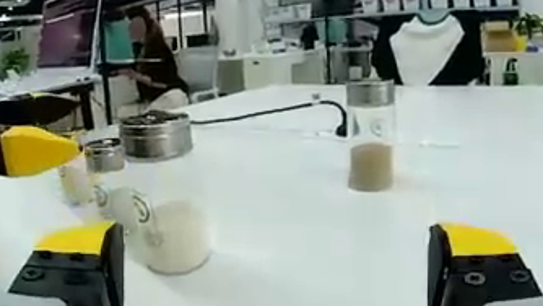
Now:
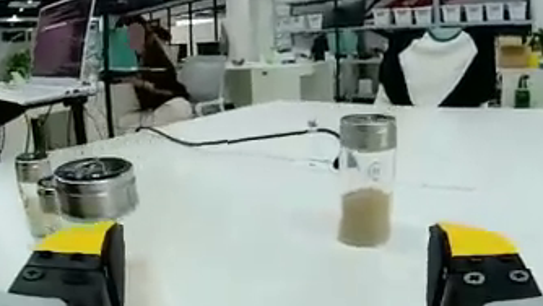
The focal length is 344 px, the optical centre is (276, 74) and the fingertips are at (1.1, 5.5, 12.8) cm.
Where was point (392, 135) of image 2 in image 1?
[392, 94]
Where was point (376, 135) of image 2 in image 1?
[377, 92]
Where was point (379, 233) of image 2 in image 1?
[384, 180]
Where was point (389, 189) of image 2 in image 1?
[391, 143]
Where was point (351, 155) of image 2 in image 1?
[355, 118]
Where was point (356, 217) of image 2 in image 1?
[363, 167]
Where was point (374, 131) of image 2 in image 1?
[376, 88]
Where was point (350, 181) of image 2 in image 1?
[354, 142]
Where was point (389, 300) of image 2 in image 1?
[395, 242]
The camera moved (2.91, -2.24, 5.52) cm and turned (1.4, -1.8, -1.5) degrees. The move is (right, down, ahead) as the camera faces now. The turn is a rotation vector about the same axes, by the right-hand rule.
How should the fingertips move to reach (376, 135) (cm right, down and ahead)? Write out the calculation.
Match in image 1: (377, 92)
Lens distortion: too large to triangulate
Depth ≈ 28.9 cm
Right of the camera ≈ 8.8 cm
Down from the camera ≈ 5.3 cm
Offset = (right, down, depth) - fingertips = (8.8, 5.3, 28.9) - (1.1, 5.5, 12.8) = (7.7, -0.2, 16.1) cm
Would closing now pinch that exact spot? no
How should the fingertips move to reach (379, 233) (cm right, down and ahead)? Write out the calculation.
Match in image 1: (384, 180)
Lens distortion: too large to triangulate
Depth ≈ 29.6 cm
Right of the camera ≈ 10.0 cm
Down from the camera ≈ 15.3 cm
Offset = (right, down, depth) - fingertips = (10.0, 15.3, 29.6) - (1.1, 5.5, 12.8) = (8.9, 9.8, 16.8) cm
Would closing now pinch that exact spot? no
